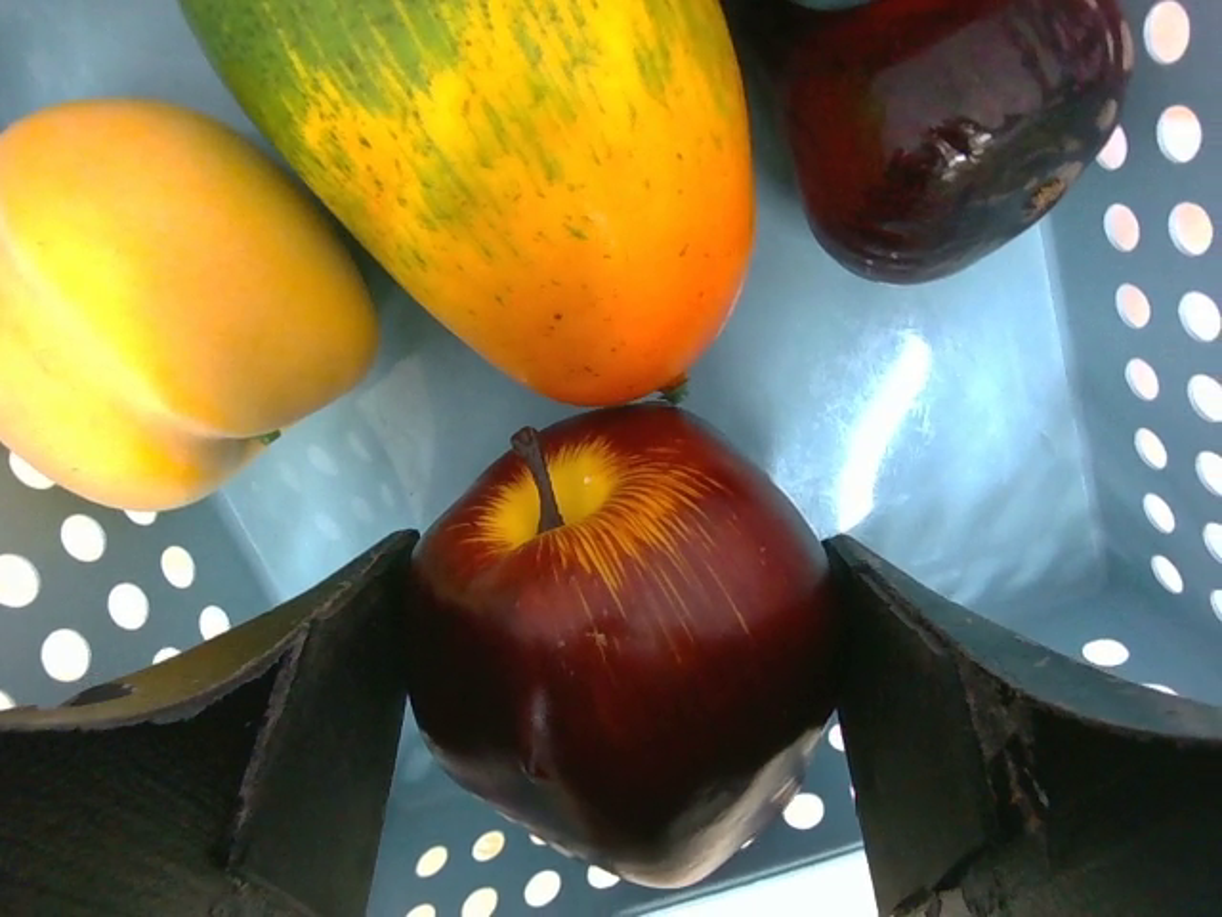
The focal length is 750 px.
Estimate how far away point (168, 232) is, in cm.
10.4
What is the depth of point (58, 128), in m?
0.10
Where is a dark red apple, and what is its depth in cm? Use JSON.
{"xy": [625, 635], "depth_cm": 9.9}
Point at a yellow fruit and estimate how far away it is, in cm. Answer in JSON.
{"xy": [188, 310], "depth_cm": 10.5}
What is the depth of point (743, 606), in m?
0.10
